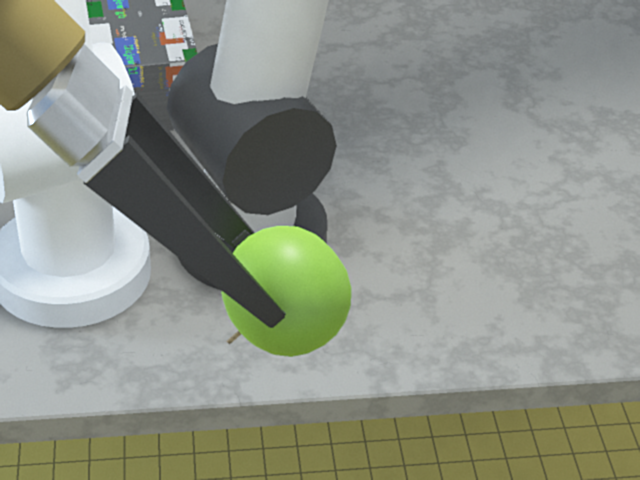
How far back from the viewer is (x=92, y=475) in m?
1.944

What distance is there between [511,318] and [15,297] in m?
0.418

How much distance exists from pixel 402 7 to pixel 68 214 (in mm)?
598

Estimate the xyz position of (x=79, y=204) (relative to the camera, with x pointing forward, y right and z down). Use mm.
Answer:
(1068, -193, -28)

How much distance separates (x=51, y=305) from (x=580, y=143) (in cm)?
55.9

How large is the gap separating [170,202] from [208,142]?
0.469 metres

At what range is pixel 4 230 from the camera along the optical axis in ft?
3.787

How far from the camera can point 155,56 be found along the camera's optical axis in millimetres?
1288

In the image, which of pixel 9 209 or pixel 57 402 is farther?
pixel 9 209

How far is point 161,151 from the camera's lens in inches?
26.73

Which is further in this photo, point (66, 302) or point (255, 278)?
point (66, 302)

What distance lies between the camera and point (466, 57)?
4.759 ft

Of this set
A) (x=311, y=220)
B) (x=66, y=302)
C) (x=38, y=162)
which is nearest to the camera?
(x=38, y=162)

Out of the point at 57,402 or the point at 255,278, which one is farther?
the point at 57,402

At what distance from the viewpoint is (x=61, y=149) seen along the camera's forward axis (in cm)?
58.2

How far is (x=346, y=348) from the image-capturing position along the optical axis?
110.6 centimetres

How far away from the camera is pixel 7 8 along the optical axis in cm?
59.1

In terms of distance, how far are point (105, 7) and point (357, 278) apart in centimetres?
41.1

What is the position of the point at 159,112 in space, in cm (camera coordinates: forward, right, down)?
(131.5, -15.8, -12.6)

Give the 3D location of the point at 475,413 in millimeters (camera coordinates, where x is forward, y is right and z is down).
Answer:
(2058, 240, 268)

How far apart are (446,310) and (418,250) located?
8.1 cm

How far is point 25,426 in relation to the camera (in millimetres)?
1043

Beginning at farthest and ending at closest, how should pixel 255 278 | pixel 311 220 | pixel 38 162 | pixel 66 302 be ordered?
pixel 311 220
pixel 66 302
pixel 38 162
pixel 255 278
